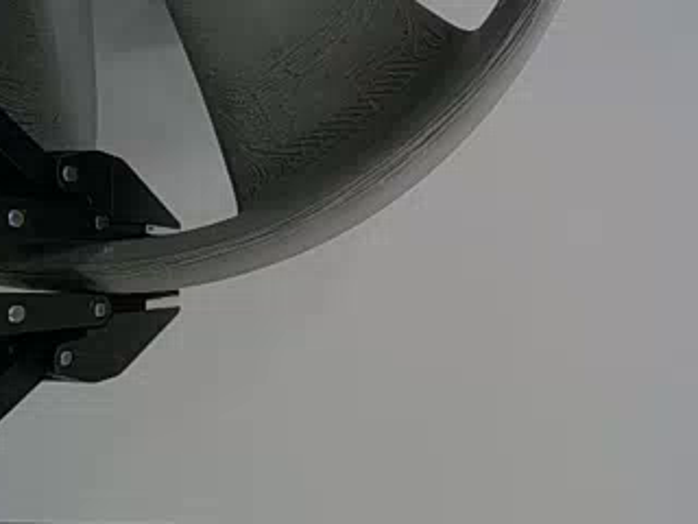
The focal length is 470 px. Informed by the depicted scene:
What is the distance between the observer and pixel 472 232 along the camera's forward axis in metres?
0.25

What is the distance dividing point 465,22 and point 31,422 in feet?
1.04

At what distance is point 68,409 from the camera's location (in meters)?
0.26

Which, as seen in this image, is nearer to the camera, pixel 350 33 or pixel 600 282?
pixel 350 33

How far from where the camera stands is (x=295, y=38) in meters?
0.14

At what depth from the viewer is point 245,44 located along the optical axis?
14.4 centimetres

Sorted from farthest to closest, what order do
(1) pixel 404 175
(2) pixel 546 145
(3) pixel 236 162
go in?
(2) pixel 546 145, (3) pixel 236 162, (1) pixel 404 175

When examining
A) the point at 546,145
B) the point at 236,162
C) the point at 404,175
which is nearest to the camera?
the point at 404,175

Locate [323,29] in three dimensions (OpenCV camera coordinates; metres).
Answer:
(-0.007, -0.070, 0.142)

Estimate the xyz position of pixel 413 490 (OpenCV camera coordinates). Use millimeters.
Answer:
(36, 126, 258)

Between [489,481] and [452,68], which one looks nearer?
[452,68]

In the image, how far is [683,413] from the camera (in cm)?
25.4

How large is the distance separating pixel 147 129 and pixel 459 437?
236 millimetres

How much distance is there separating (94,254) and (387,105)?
0.281 ft

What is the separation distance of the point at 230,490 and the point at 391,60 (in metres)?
0.23

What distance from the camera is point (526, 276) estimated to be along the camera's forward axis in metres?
0.25

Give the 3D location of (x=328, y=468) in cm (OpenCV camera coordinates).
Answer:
(-1.1, 11.3, 25.8)

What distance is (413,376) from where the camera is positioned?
25.5 centimetres

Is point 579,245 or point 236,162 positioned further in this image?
point 579,245

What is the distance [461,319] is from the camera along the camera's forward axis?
25.4 centimetres

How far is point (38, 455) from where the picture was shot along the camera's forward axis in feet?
0.85

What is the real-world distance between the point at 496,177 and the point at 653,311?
115 millimetres

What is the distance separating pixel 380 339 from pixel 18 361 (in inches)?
6.90
